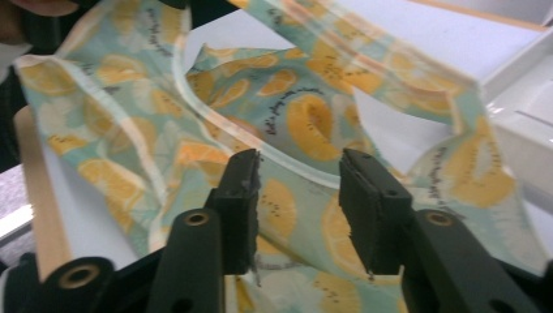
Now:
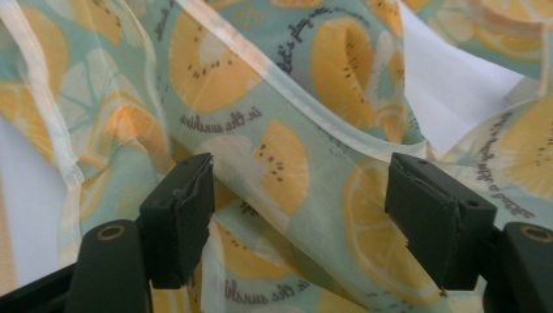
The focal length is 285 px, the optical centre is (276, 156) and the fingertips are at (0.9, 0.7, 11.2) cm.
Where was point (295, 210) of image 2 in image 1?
[289, 234]
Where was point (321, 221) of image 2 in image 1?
[308, 237]
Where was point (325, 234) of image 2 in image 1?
[312, 246]
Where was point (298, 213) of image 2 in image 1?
[291, 235]
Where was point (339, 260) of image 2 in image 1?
[325, 261]
